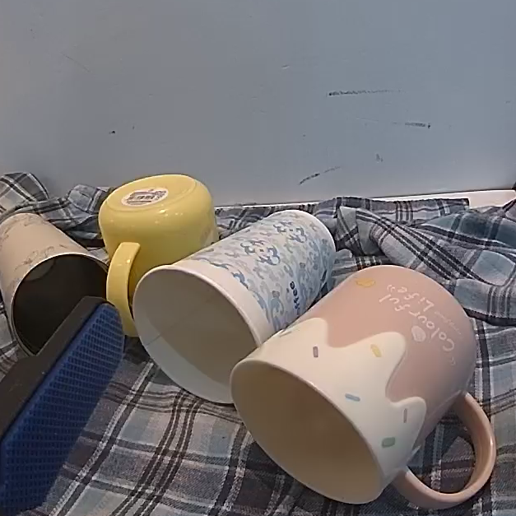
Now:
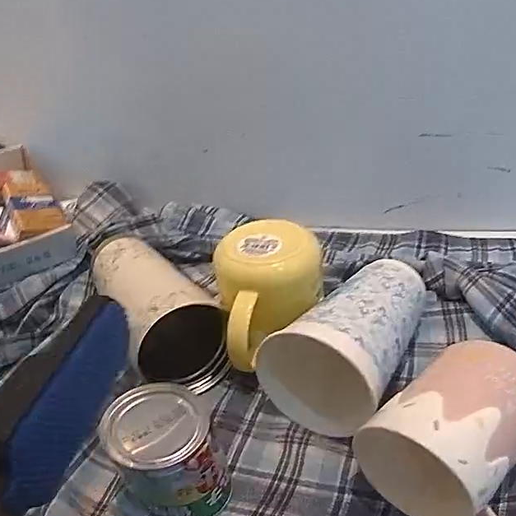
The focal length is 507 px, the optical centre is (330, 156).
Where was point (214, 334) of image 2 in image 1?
[102, 299]
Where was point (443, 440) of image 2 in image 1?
[326, 370]
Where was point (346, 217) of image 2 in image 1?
[261, 193]
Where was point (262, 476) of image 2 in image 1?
[143, 450]
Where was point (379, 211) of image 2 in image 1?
[295, 183]
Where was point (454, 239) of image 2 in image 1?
[376, 204]
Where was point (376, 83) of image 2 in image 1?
[278, 42]
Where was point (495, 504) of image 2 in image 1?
[424, 472]
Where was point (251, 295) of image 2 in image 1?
[132, 245]
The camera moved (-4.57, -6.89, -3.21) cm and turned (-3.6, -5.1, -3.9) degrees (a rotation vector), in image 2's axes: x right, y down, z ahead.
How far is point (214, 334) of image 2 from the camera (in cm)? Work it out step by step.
In image 1: (102, 299)
Lens distortion: too large to triangulate
Estimated depth: about 36.8 cm
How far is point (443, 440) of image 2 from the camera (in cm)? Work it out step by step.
In image 1: (326, 370)
Lens distortion: too large to triangulate
Estimated depth: about 21.2 cm
